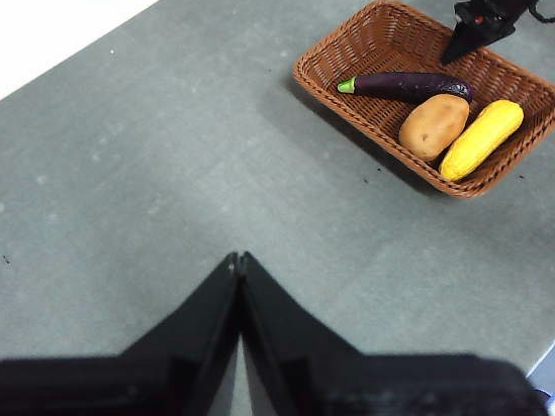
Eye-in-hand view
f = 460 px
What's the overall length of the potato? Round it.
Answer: 9 centimeters
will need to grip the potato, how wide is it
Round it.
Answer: 6 centimeters
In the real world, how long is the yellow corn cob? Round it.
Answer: 13 centimeters
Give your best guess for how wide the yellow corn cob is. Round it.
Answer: 4 centimeters
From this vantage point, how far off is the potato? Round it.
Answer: 54 centimeters
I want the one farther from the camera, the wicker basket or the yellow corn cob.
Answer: The wicker basket
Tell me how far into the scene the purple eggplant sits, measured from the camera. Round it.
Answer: 59 centimeters
